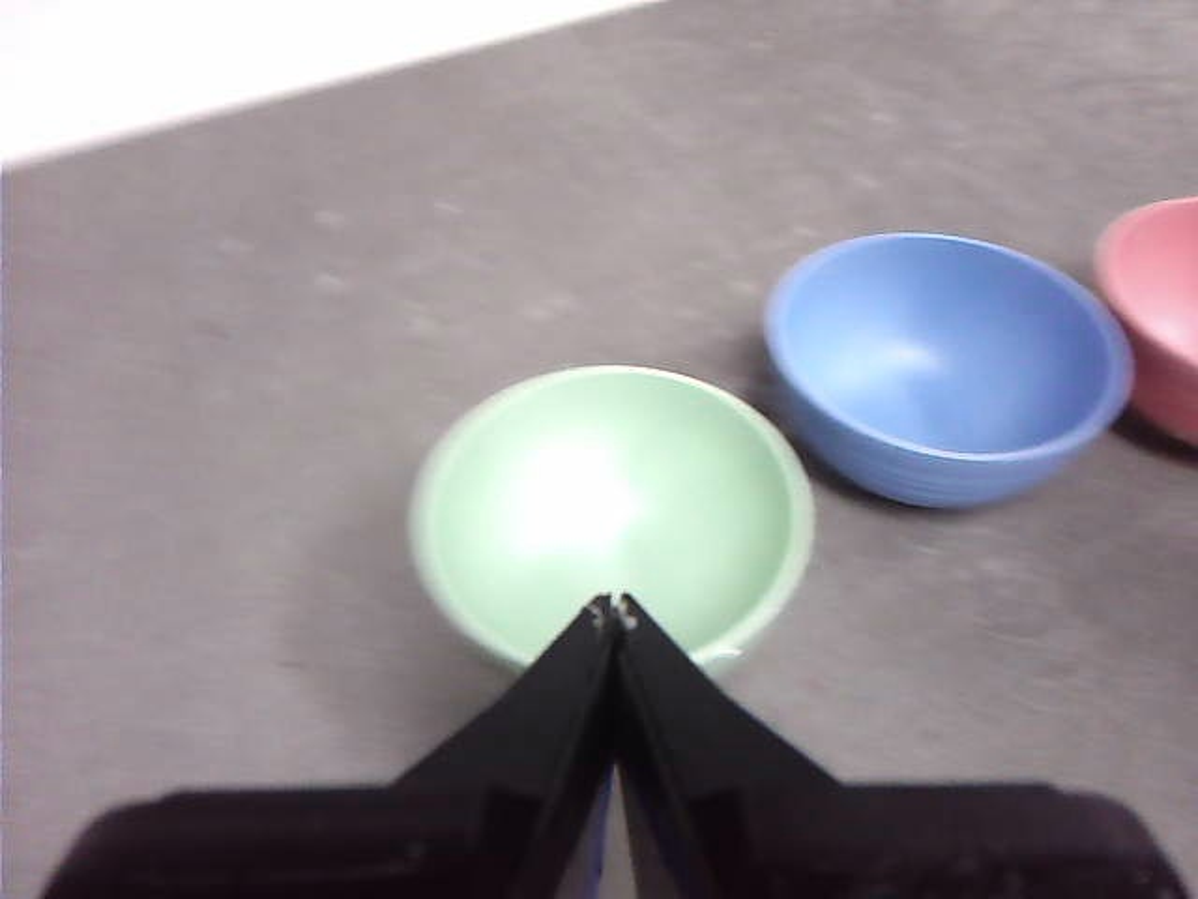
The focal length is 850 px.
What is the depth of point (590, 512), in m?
0.40
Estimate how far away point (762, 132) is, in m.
0.64
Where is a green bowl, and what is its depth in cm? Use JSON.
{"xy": [614, 504], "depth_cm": 39.6}
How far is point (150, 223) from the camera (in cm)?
60.2
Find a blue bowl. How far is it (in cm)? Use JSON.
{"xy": [948, 366], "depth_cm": 44.1}
